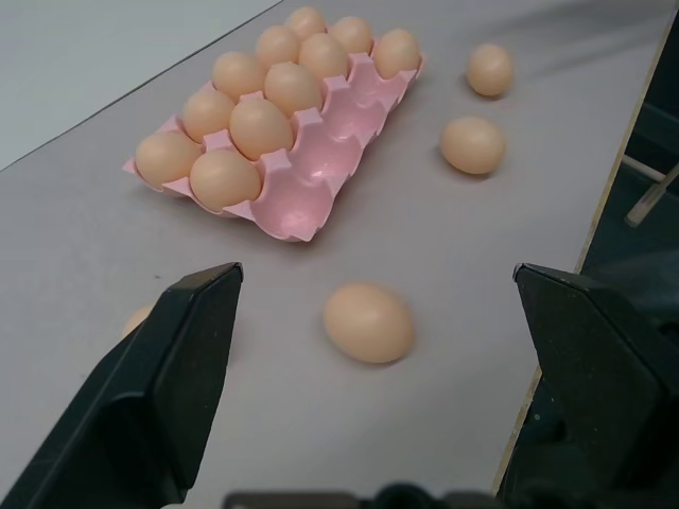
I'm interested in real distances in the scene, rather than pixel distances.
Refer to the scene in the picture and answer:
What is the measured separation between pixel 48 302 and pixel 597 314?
0.268m

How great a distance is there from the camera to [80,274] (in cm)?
24.7

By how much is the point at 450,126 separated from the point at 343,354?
0.583ft

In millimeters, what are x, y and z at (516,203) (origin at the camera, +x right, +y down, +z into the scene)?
(121, -36, 285)

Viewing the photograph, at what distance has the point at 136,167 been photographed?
26.1cm

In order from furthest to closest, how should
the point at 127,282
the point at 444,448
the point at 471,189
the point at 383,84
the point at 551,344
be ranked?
the point at 383,84 > the point at 471,189 > the point at 127,282 > the point at 444,448 > the point at 551,344

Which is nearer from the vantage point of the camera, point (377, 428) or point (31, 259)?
point (377, 428)

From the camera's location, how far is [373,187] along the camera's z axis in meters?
0.293

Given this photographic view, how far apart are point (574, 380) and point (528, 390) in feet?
0.483

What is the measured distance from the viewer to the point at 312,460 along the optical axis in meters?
0.189

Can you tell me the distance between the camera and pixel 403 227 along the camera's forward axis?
0.271m

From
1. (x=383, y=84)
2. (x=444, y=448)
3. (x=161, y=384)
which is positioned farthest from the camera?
(x=383, y=84)

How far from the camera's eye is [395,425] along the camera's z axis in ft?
0.651

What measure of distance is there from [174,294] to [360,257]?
7.24 inches

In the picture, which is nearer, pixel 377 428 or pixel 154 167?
pixel 377 428

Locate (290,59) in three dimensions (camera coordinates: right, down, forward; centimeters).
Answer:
(-3.8, -15.3, 32.4)

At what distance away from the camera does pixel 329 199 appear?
0.251m

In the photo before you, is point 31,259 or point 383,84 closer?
point 31,259

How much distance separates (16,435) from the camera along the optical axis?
19.5 cm

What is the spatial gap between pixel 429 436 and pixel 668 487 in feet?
0.473

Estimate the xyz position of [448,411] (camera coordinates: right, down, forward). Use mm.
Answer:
(53, 76, 203)

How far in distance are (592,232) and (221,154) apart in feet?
0.793

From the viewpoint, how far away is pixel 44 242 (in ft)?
0.855
